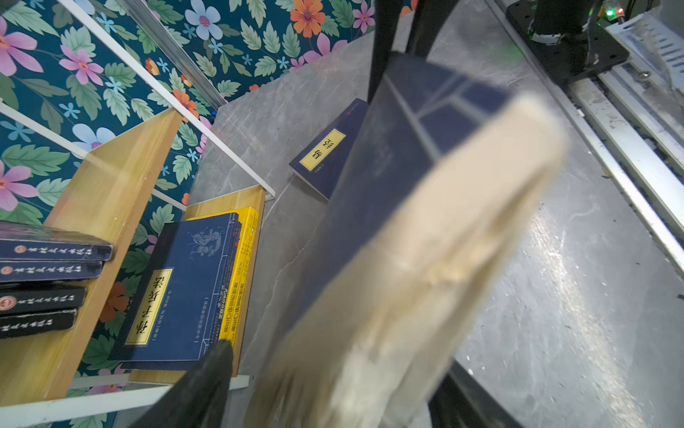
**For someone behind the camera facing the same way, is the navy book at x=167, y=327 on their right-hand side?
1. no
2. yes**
1. no

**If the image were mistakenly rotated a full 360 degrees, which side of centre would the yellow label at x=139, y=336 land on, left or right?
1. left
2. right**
1. left

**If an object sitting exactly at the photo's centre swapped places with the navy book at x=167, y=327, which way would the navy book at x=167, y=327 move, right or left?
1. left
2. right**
2. right

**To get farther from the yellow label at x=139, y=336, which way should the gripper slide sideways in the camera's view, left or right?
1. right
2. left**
1. right

